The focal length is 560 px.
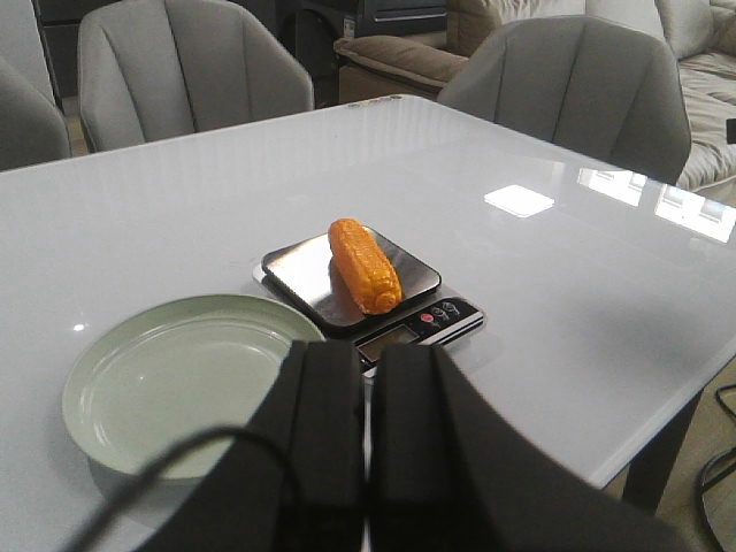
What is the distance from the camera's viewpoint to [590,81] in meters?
1.154

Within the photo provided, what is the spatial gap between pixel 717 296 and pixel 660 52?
2.095ft

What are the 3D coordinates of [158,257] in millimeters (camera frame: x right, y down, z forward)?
(-234, 7, 628)

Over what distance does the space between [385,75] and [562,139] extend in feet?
2.795

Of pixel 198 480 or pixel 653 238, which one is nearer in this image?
pixel 198 480

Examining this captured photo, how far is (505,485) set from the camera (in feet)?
0.221

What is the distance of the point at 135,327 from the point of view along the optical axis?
19.22 inches

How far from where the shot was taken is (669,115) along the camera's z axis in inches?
41.23

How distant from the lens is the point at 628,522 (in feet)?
0.202

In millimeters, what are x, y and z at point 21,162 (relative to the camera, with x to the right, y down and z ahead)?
(-609, -154, 997)

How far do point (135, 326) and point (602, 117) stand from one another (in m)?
0.992

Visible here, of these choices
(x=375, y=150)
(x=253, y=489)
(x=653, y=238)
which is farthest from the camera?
(x=375, y=150)

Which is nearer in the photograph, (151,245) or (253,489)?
(253,489)

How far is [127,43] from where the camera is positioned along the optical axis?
1132 millimetres

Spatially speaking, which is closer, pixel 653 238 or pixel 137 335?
pixel 137 335

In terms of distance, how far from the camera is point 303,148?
3.020 feet

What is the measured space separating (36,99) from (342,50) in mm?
1259

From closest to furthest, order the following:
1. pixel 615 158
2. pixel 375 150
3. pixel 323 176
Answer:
1. pixel 323 176
2. pixel 375 150
3. pixel 615 158

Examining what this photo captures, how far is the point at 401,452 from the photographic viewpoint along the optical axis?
0.082 m

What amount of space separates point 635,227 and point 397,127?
1.511 feet

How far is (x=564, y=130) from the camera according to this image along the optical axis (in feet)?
3.944

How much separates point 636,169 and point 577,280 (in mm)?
580

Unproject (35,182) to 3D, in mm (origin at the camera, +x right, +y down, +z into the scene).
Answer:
(-454, -93, 774)
